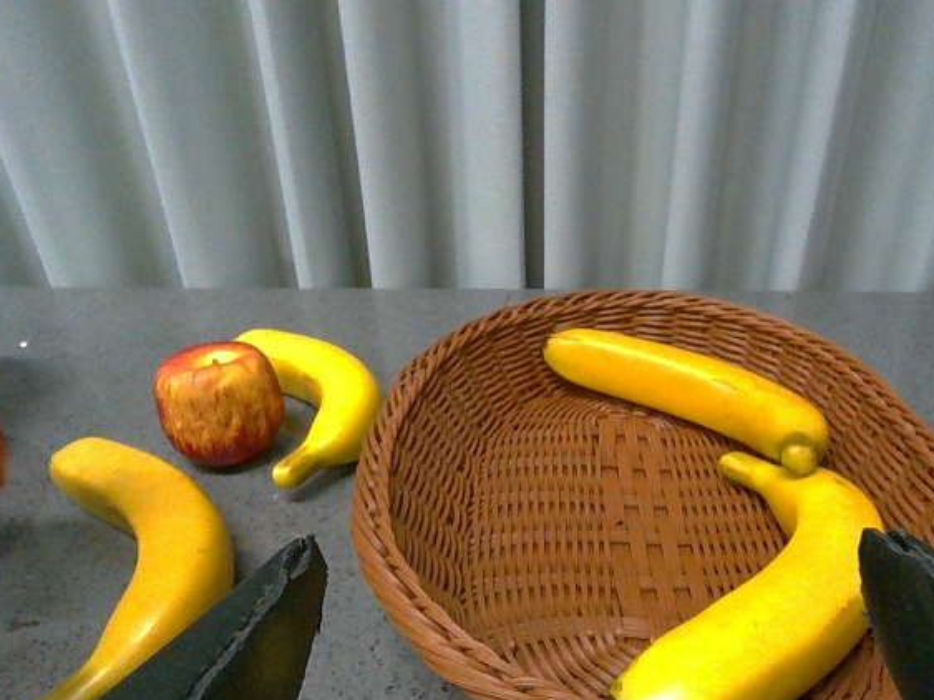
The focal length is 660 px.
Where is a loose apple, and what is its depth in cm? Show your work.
Position in the image: (219, 402)
Opposite edges: (205, 344), (236, 465)
Size in the image = sqrt((236 - 205)**2 + (465 - 344)**2) = 125 px
True size ~ 7.3 cm
Distance from the camera = focal length * true size / size in the image = 660 * 7.3 / 125 = 38.5 cm
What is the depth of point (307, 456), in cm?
36.2
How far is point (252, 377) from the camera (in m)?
0.379
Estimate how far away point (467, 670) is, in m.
0.189
